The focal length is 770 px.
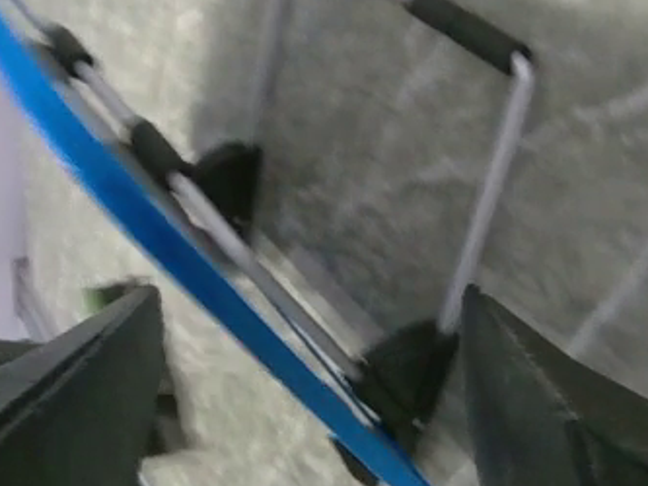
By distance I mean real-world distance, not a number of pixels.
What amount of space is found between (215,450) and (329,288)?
0.189 metres

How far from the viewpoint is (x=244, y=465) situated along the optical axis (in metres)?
0.446

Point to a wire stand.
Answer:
[487,41]

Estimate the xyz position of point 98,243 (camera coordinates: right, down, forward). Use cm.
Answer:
(-18.3, 0.0, 62.3)

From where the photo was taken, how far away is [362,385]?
0.284 meters

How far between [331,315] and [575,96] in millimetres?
162

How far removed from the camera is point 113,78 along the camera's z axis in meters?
0.535

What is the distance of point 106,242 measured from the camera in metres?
0.606

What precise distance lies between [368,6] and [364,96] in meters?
0.034

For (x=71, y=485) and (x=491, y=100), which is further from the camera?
(x=491, y=100)

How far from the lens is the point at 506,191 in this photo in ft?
0.797

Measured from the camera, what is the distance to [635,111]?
0.200 m

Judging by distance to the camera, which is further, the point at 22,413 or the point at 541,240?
the point at 541,240

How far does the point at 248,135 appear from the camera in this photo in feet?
1.253

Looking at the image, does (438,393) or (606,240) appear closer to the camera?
(606,240)

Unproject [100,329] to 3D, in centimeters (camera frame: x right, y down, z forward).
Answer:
(-3.4, 1.3, 11.8)

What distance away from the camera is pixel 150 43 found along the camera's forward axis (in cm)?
46.9

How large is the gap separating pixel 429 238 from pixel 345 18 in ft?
0.311
